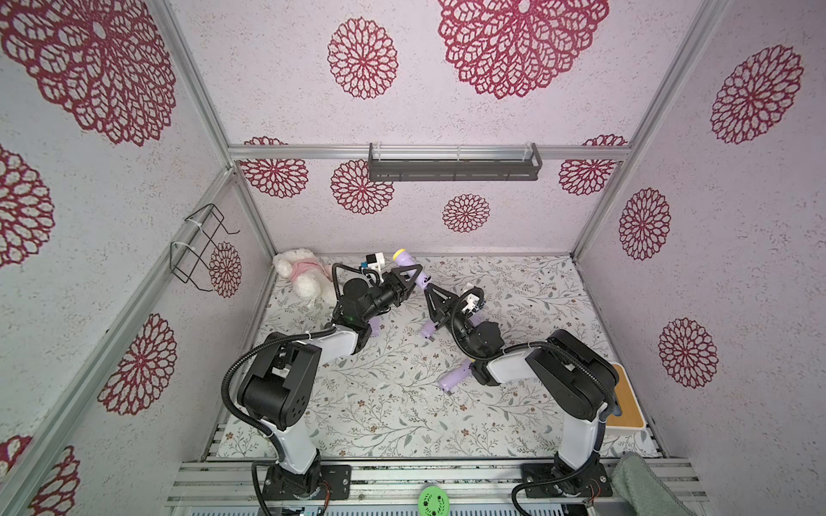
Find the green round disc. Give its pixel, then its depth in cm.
(433, 500), 69.2 cm
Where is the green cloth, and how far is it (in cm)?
(647, 495), 71.3 cm
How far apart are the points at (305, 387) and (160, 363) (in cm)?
45.3
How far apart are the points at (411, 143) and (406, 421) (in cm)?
78.5
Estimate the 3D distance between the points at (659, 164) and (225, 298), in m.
1.293
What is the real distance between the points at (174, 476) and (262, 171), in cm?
84.9
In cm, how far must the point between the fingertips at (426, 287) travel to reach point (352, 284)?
20.3
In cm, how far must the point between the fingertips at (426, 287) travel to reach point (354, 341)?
23.9
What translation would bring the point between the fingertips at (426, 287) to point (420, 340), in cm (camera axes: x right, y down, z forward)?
-1.2, 16.8, 18.3
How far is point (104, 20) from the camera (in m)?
0.582
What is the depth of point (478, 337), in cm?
69.3
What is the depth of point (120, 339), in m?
0.576
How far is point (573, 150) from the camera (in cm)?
94.7
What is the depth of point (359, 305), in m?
0.700
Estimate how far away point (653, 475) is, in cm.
76.2
